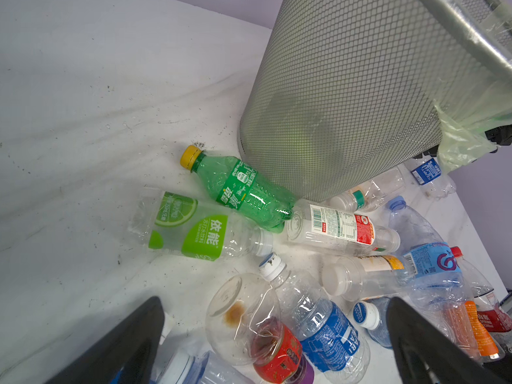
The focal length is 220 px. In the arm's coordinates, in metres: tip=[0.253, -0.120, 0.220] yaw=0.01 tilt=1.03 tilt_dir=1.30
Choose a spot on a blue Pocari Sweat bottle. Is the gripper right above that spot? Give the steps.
Blue Pocari Sweat bottle: at (333, 346)
Spot straight below the gripper: (200, 314)
Offset right in the image ≈ 0.140 m
Offset up in the image ≈ -0.031 m
Image right, in the arm's axes = (cos(yaw), sin(yaw)) = (cos(0.01), sin(0.01)) = (1.000, 0.010)
Image up, in the arm's axes = (-sin(yaw), cos(yaw)) = (-0.010, 1.000)
Move = offset right * image right + offset up * image up = 0.140 * (1.000, 0.010) + (-0.031) * (-0.010, 1.000) = (0.140, -0.030) m
New position = tip + move = (0.253, -0.120) + (0.140, -0.030) = (0.393, -0.150) m
Distance to move = sqrt(0.140^2 + (-0.030)^2) = 0.143 m
Lined up (within 0.02 m)? 0.143 >= 0.02, so no
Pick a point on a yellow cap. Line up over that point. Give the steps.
Yellow cap: at (192, 152)
Spot straight below the gripper: (200, 314)
Offset right in the image ≈ -0.043 m
Offset up in the image ≈ 0.168 m
Image right, in the arm's axes = (cos(yaw), sin(yaw)) = (cos(0.01), sin(0.01)) = (1.000, 0.010)
Image up, in the arm's axes = (-sin(yaw), cos(yaw)) = (-0.010, 1.000)
Move = offset right * image right + offset up * image up = -0.043 * (1.000, 0.010) + 0.168 * (-0.010, 1.000) = (-0.045, 0.168) m
New position = tip + move = (0.253, -0.120) + (-0.045, 0.168) = (0.208, 0.048) m
Distance to move = sqrt((-0.045)^2 + 0.168^2) = 0.174 m
Lined up to begin with (within 0.02 m)? 0.174 >= 0.02, so no
